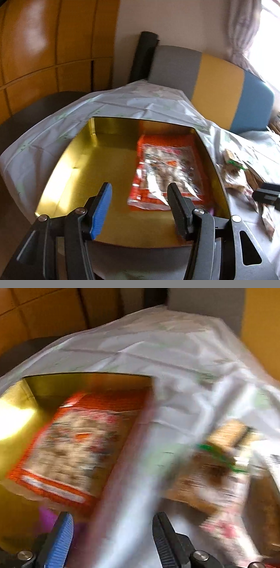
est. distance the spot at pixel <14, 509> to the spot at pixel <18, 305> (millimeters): 931
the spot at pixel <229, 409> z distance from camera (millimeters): 285
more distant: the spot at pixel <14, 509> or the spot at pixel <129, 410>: spot at pixel <129, 410>
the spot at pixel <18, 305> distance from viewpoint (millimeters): 696
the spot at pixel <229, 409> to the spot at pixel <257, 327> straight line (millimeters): 654
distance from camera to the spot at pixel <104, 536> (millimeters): 178
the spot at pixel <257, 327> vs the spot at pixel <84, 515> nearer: spot at pixel <84, 515>
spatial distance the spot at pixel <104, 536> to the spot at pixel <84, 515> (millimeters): 30
